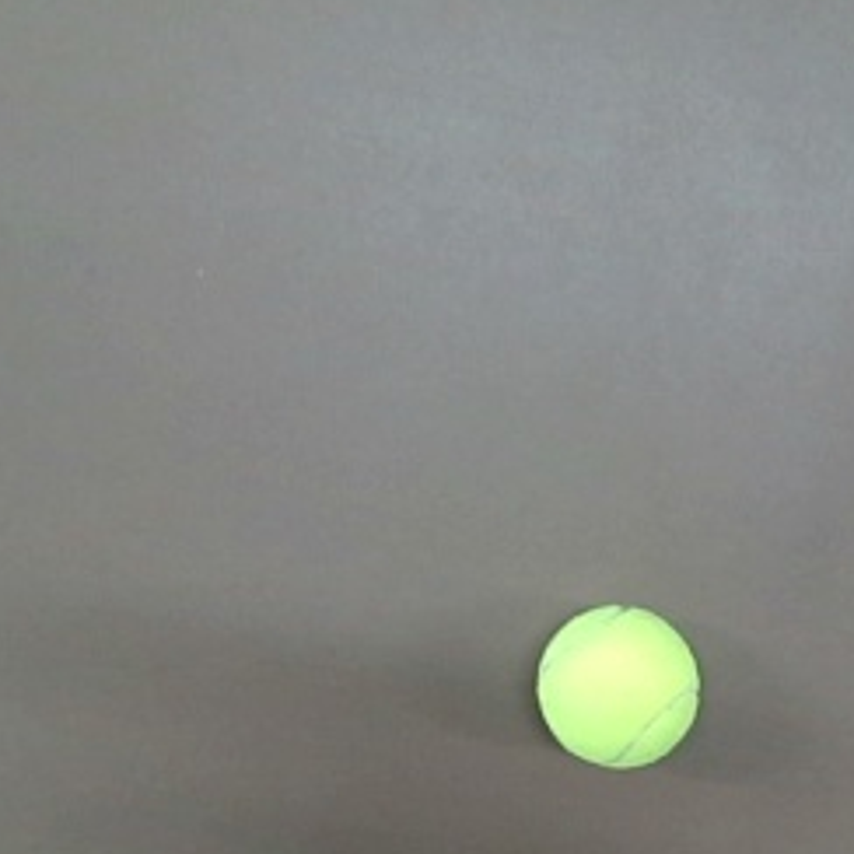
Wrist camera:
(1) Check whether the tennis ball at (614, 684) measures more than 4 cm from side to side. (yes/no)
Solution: Yes.
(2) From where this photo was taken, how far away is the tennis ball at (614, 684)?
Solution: 53.6 cm.
